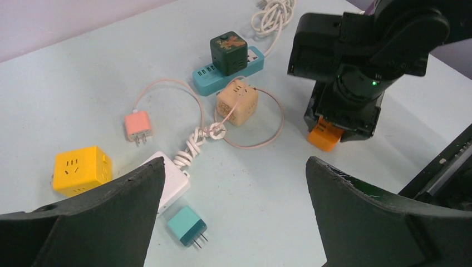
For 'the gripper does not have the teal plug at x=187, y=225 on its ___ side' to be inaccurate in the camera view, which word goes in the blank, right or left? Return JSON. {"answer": "left"}
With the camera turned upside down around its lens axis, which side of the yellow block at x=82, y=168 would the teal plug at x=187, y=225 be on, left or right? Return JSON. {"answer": "left"}
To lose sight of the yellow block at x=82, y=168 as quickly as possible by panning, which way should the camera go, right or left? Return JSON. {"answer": "right"}
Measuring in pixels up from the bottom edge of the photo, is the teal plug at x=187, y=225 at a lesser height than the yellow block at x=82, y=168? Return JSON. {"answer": "yes"}
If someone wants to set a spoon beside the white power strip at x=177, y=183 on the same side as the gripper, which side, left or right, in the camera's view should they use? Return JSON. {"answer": "right"}
